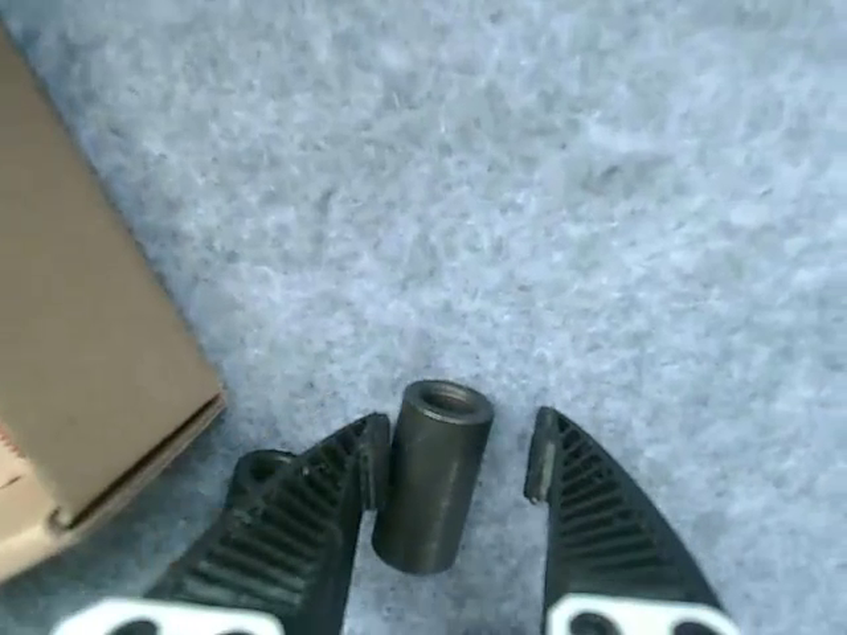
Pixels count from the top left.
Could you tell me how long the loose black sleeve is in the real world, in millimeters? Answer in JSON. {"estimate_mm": 37}
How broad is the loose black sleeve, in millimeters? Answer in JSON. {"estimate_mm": 16}
